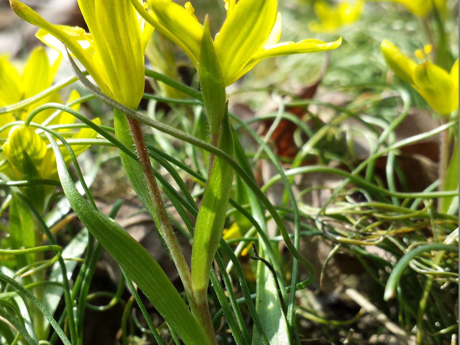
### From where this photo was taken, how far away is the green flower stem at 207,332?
about 9.7cm

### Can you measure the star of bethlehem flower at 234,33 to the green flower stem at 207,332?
about 4.1cm

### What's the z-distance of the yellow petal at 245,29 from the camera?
about 8.8cm

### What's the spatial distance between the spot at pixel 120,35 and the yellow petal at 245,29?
about 1.6cm

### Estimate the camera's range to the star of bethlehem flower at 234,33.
about 8.9cm

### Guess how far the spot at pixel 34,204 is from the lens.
about 12.9cm

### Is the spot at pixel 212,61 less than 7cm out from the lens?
no

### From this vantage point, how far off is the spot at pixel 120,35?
about 9.0cm

